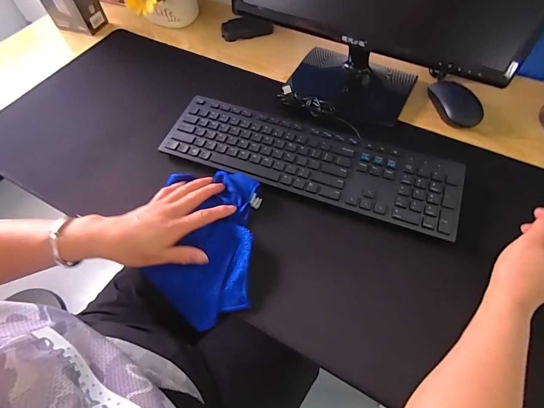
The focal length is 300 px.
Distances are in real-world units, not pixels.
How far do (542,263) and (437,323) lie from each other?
0.120 meters

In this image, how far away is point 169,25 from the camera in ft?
2.229

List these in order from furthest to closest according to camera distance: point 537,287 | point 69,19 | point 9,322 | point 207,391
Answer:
1. point 69,19
2. point 207,391
3. point 537,287
4. point 9,322

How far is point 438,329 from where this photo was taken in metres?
0.333

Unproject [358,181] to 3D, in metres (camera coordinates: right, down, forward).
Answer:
(0.122, -0.032, 0.430)

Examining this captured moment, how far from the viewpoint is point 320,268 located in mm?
394

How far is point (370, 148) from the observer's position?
0.454 meters

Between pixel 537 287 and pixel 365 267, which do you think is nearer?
pixel 537 287

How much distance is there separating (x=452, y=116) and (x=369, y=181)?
0.705ft

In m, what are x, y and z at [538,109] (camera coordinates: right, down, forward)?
(0.459, -0.163, 0.525)

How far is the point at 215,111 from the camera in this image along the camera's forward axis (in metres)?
0.507

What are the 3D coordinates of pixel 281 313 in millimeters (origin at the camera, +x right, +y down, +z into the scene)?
(11, 132, 367)

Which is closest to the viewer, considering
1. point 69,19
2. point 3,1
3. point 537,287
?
point 537,287

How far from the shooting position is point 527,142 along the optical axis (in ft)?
1.603

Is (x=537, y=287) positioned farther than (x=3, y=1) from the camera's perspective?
No

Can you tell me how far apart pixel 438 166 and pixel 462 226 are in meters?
0.094

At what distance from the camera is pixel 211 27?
27.29 inches

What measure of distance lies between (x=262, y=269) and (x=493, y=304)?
0.829ft

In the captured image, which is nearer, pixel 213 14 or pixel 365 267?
pixel 365 267

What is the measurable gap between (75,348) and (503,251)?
439mm

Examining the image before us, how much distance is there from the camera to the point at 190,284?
1.233 feet

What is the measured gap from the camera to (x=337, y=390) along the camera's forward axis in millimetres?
952

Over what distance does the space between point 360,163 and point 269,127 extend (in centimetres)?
15.4
